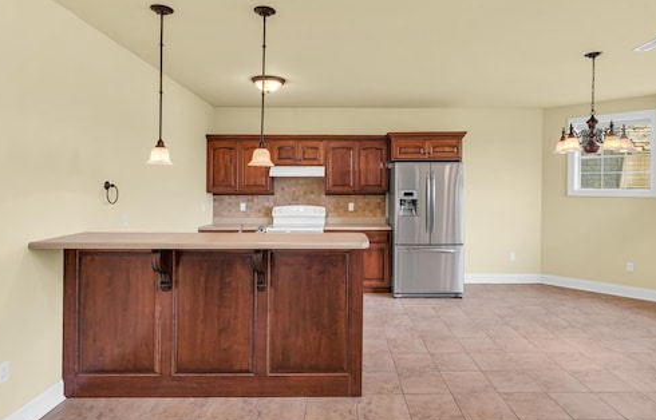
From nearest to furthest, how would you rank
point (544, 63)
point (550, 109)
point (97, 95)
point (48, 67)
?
point (48, 67) < point (97, 95) < point (544, 63) < point (550, 109)

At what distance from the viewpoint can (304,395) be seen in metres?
2.73

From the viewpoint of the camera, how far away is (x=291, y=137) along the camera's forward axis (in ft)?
17.8

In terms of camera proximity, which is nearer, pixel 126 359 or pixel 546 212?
pixel 126 359

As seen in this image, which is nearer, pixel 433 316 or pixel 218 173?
pixel 433 316

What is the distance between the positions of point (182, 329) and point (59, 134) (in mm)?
1551

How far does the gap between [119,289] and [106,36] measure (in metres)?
1.97

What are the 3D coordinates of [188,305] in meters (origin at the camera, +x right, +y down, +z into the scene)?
(-0.96, 0.65, 2.72)

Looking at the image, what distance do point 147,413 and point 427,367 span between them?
2.04 meters

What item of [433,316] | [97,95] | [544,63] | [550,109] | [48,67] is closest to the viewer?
[48,67]

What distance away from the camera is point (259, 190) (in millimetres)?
5529

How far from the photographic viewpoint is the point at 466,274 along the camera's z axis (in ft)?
18.7

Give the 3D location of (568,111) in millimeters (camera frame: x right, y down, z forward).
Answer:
(3440, -1413, 5213)

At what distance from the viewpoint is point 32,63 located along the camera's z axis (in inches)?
91.6

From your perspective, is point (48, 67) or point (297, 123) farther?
point (297, 123)

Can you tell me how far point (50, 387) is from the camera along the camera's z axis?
8.63 ft

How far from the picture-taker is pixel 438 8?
2454 millimetres

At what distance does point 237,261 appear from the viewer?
106 inches

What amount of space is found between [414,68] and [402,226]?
83.0 inches

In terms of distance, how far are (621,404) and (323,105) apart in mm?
4548

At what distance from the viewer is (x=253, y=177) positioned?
551 centimetres

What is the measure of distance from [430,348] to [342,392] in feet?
3.74

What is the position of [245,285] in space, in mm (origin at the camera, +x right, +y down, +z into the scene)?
(-564, 516, 2708)
